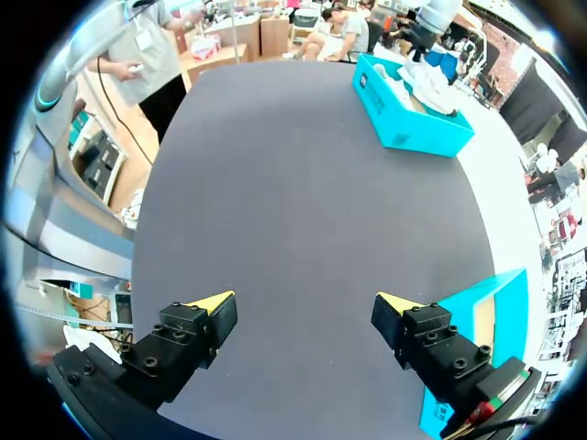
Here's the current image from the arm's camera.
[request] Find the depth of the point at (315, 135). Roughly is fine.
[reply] roughly 0.46 m
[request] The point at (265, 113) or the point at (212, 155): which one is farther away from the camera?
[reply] the point at (265, 113)
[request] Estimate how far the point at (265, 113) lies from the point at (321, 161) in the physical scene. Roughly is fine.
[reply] roughly 0.24 m
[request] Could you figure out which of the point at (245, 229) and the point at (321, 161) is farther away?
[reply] the point at (321, 161)
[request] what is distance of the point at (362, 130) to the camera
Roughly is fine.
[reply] roughly 0.48 m
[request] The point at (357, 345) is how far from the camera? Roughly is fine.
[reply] roughly 0.30 m
